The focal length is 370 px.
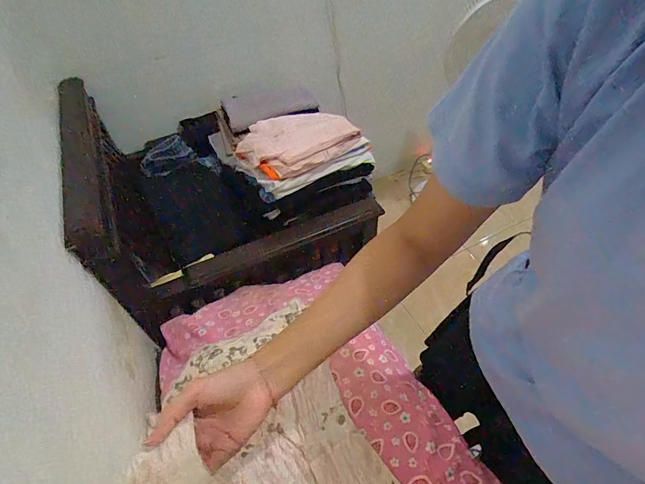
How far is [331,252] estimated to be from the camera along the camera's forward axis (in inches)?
42.95

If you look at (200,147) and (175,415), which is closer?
(175,415)

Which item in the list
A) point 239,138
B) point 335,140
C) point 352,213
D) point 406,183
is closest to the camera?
point 335,140

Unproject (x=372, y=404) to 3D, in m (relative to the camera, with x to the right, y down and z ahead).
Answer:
(0.083, 0.268, 0.607)

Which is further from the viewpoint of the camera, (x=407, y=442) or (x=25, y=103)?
(x=25, y=103)

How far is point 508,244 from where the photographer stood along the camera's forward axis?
21.51 inches

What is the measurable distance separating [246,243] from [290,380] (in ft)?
2.071

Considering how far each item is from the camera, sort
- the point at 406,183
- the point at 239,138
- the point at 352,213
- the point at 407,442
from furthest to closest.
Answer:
1. the point at 406,183
2. the point at 239,138
3. the point at 352,213
4. the point at 407,442

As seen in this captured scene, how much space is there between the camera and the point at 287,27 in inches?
22.42

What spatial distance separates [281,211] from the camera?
37.01 inches

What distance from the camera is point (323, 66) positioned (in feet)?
4.412

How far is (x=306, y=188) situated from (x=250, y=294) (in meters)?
0.297

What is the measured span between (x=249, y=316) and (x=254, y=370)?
45.6 centimetres

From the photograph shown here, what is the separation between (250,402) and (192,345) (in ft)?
1.548

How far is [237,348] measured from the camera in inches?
26.49

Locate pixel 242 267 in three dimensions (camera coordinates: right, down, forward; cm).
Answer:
(-21.2, 6.6, 97.2)

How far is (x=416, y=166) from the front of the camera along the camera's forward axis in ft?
6.227

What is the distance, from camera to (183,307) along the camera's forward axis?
0.944 meters

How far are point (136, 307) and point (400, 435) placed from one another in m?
0.674

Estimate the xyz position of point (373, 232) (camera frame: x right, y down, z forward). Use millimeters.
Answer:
(152, -30, 1106)

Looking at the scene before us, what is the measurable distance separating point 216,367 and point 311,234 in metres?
0.471

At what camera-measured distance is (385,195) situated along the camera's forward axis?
1.934m

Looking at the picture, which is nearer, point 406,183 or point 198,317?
point 198,317
